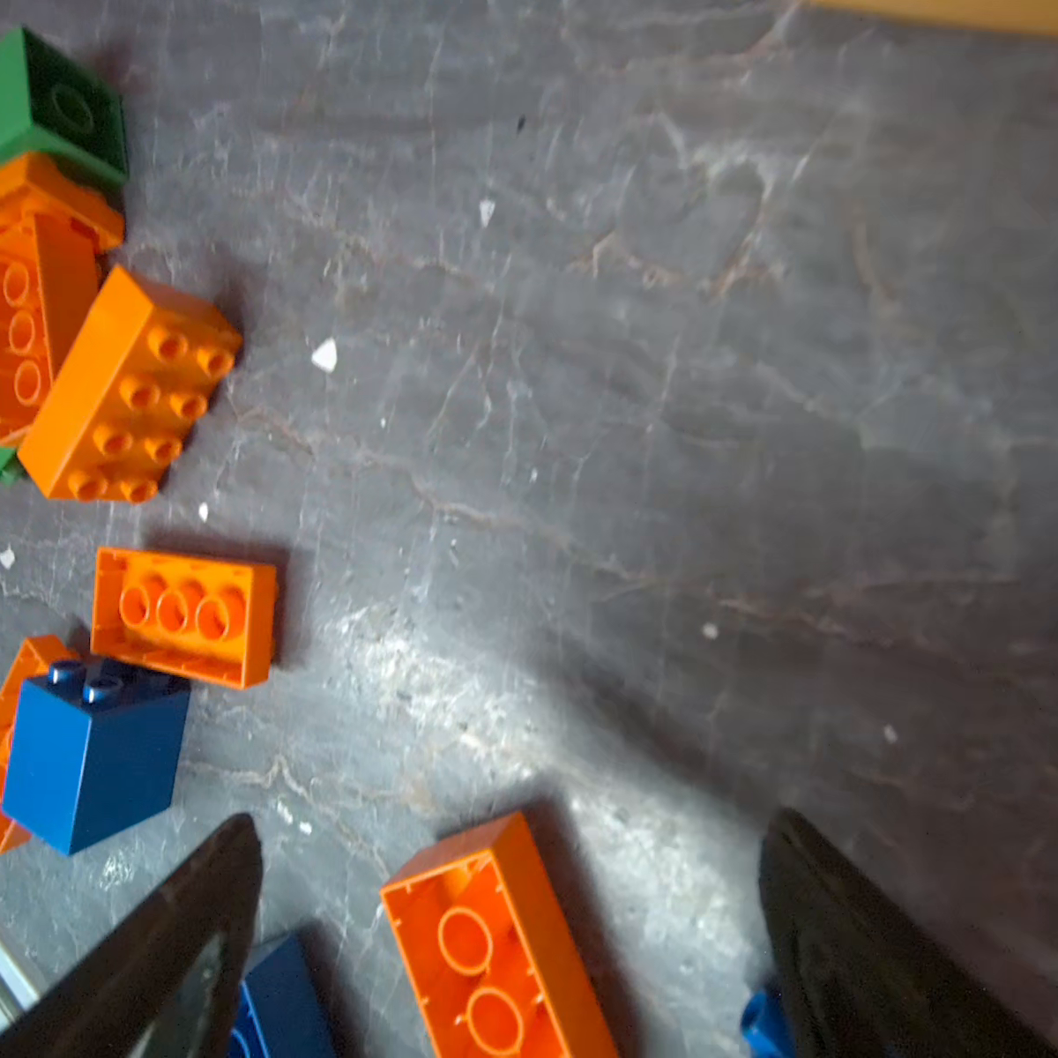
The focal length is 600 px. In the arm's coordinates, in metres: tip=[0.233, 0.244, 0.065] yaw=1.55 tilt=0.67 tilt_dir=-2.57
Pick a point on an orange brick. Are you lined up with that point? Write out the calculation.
Orange brick: at (492, 960)
Spot straight below the gripper: (585, 752)
Gap right in the picture ≈ -0.017 m
Gap up in the picture ≈ -0.040 m
Picture right, in the arm's axes = (cos(yaw), sin(yaw)) = (cos(1.55), sin(1.55)) = (0.021, 1.000)
Picture up, in the arm's axes = (-sin(yaw), cos(yaw)) = (-1.000, 0.021)
Move = gap right * picture right + gap up * picture up = -0.017 * (0.021, 1.000) + (-0.040) * (-1.000, 0.021) = (0.040, -0.018) m
Target = tip + move = (0.233, 0.244) + (0.040, -0.018) = (0.273, 0.226) m
Length of the move = sqrt(0.040^2 + (-0.018)^2) = 0.044 m
Lined up (within 0.02 m)? 0.044 >= 0.02, so no
